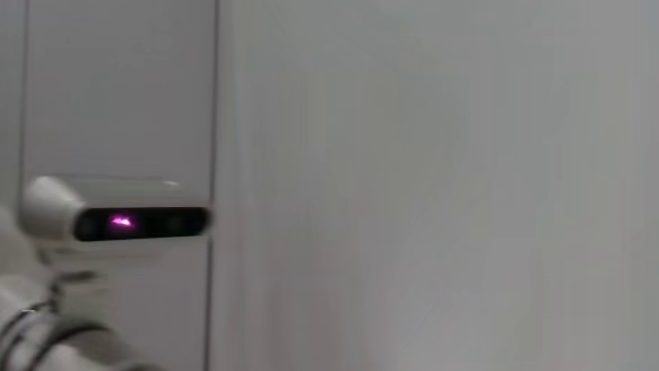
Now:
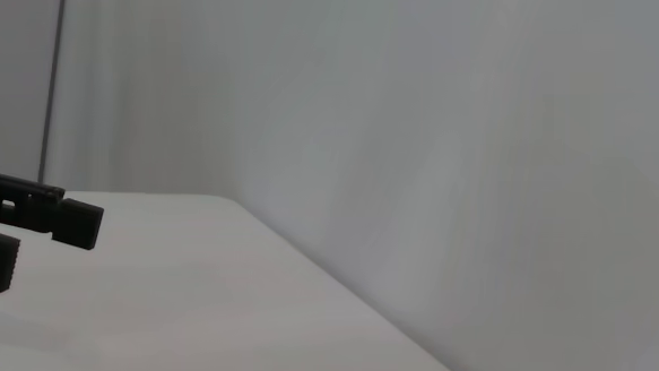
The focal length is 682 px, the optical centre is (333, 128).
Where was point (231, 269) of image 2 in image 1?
out of view
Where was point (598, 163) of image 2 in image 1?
out of view
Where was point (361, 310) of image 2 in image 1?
out of view
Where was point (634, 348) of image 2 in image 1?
out of view
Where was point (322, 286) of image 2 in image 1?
out of view
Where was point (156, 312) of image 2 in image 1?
out of view
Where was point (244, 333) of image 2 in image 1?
out of view
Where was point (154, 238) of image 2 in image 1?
out of view
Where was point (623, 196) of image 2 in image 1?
out of view
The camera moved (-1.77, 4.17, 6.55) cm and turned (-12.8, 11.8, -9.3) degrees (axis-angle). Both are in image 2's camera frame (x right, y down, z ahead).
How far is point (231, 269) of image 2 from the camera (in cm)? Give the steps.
Same point in image 1: out of view, so can't triangulate
Depth ≈ 59.4 cm
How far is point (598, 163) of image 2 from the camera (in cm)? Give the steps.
Same point in image 1: out of view, so can't triangulate
Depth ≈ 42.6 cm
